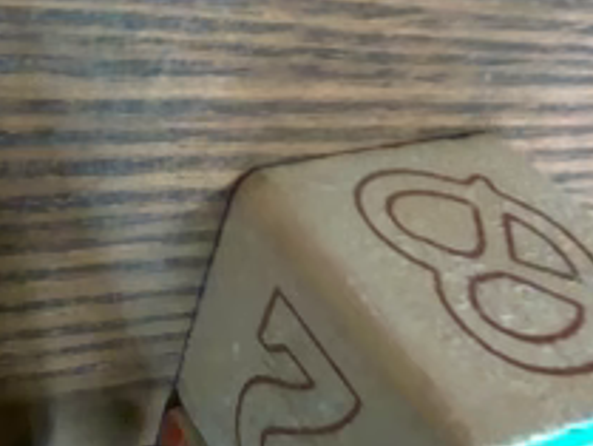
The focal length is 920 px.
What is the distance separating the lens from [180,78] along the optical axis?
0.069 metres

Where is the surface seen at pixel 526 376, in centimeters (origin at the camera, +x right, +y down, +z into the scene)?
(1.5, 1.1, 7.1)

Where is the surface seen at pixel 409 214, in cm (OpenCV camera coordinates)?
(0.9, -0.1, 8.2)

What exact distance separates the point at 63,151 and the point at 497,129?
0.153ft

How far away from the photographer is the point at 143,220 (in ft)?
0.254

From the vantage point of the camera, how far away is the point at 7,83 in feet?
0.199

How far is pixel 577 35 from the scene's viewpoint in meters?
0.093

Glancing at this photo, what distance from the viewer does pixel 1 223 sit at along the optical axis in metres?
0.069

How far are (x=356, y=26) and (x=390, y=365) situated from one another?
27mm

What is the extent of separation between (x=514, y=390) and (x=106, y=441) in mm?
46

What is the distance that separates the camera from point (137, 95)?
6.8 cm

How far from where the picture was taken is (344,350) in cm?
7.3

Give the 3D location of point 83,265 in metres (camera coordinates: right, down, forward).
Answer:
(-0.018, 0.004, 0.077)

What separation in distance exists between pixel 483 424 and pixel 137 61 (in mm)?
34

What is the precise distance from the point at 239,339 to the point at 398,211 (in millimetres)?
18

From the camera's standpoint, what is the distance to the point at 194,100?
7.1 centimetres

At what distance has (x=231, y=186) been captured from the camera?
0.264 feet
